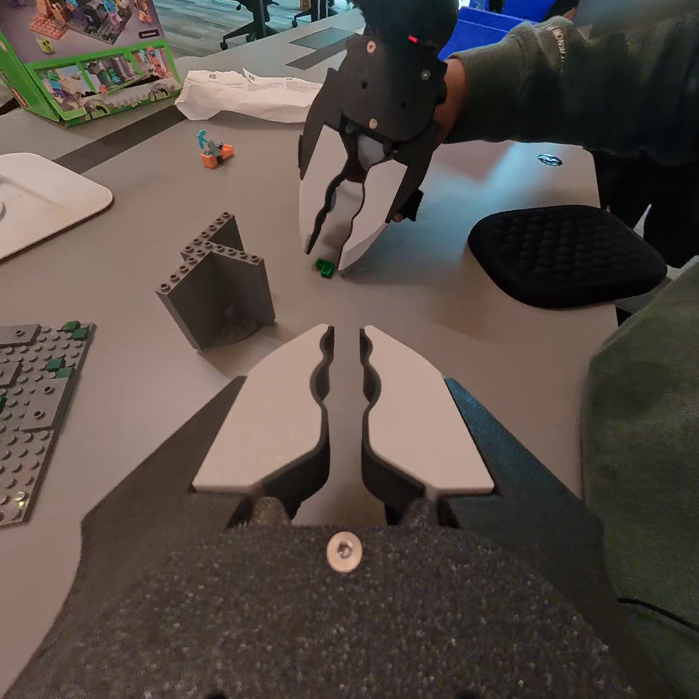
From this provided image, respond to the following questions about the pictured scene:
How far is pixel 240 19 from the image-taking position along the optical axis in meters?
3.477

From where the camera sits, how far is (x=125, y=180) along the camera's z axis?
324 millimetres

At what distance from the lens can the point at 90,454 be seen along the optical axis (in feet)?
0.555

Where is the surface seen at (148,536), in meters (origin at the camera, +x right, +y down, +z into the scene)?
(-0.037, 0.034, 0.054)

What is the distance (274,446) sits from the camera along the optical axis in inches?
2.80

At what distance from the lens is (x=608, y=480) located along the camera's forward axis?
156 mm

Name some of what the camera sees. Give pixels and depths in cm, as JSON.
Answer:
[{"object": "table", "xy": [435, 321], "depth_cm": 24.5}]

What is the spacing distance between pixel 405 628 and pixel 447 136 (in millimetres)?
328

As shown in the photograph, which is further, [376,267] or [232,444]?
[376,267]

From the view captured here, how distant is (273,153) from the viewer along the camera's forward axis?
383mm

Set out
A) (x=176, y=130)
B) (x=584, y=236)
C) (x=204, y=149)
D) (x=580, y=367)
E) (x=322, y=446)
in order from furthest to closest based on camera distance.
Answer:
(x=176, y=130), (x=204, y=149), (x=584, y=236), (x=580, y=367), (x=322, y=446)

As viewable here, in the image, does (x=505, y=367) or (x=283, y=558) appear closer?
(x=283, y=558)

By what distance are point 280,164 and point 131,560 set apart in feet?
1.378

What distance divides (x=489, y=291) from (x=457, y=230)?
3.61 inches

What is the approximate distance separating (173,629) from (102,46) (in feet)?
1.995

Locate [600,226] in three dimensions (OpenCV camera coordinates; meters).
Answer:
(0.263, -0.129, 0.307)

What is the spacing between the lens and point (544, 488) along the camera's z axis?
6.4 cm

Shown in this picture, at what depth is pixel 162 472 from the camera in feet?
0.211
